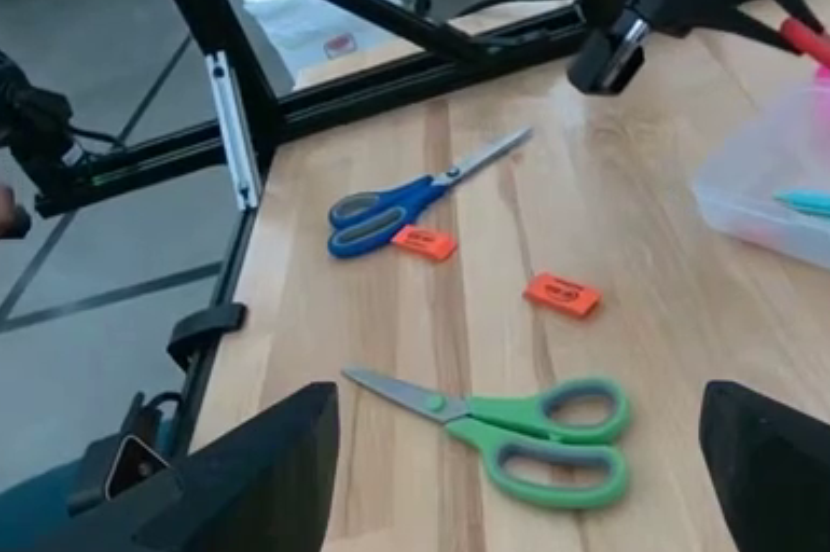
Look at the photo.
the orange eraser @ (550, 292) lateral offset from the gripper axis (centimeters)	right: 4.9
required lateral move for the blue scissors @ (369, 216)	left
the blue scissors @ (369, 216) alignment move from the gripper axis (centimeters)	left: 7.6; down: 8.3
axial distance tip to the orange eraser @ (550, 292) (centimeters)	30.4
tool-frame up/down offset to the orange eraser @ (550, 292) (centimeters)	down: 9.7
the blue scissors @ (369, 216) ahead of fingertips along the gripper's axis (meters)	0.432
